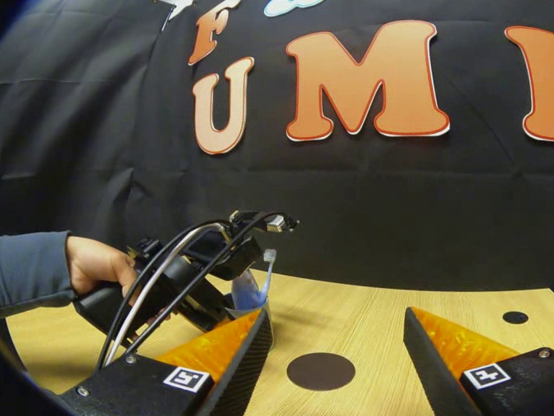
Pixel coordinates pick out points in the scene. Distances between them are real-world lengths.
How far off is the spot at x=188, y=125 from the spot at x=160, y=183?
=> 25.7 cm
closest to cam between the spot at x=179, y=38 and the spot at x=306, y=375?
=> the spot at x=306, y=375
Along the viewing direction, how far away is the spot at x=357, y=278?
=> 55.9 cm
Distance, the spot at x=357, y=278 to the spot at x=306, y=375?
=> 32.6 cm
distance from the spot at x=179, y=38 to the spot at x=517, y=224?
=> 127.6 cm
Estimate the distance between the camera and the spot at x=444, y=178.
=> 40.2 cm
